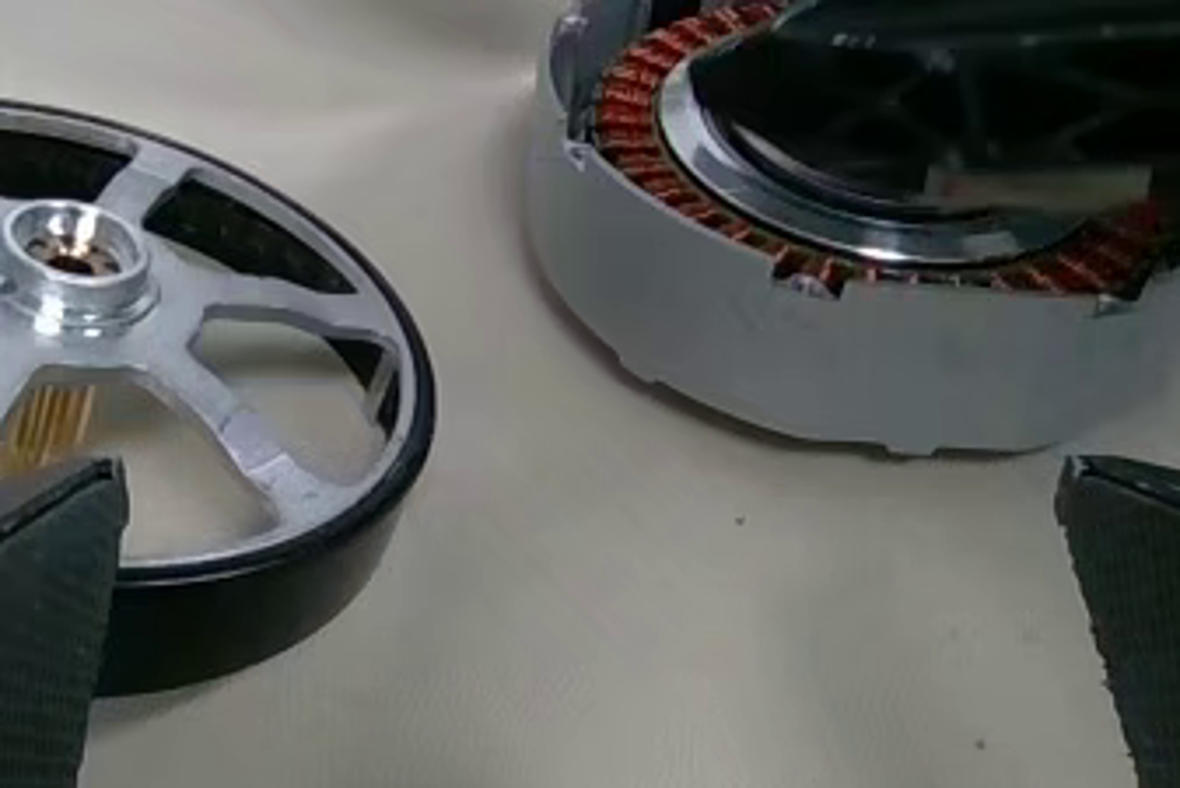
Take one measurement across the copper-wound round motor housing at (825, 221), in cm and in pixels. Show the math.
Real size ≈ 8.9 cm
Opposite edges: (542, 61), (1140, 399)
Size in pixels = √((1140 − 542)² + (399 − 61)²) = 687 px
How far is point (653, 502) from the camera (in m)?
0.165
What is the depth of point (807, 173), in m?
0.175
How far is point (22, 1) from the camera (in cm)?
23.1
